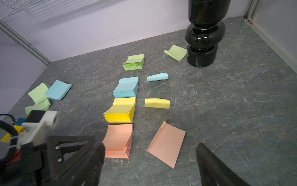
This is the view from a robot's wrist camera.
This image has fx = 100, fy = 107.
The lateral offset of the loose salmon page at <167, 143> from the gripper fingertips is 4 cm to the right.
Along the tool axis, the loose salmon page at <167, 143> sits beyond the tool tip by 10 cm.
